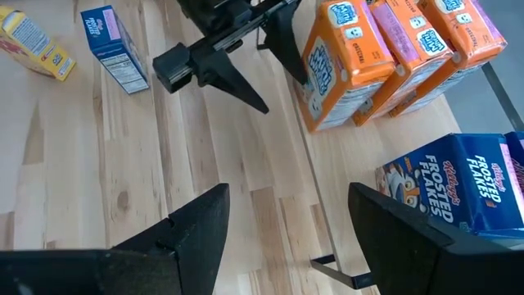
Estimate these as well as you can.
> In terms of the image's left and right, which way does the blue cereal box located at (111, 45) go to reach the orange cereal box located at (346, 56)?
right
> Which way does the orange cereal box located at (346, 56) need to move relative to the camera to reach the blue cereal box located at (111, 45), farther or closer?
farther
